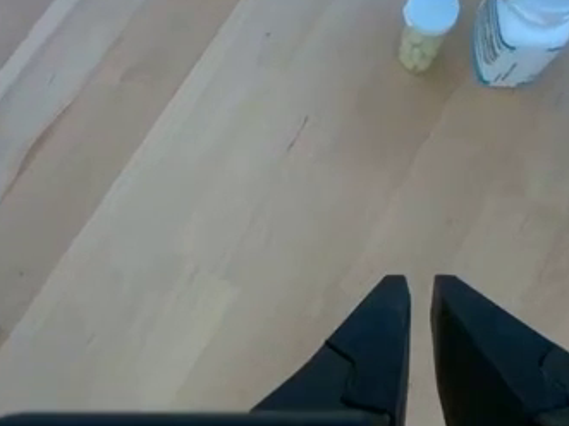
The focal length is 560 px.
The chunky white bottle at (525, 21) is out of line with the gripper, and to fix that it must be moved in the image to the left.
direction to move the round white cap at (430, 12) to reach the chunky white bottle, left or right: right
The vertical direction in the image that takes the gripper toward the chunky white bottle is up.
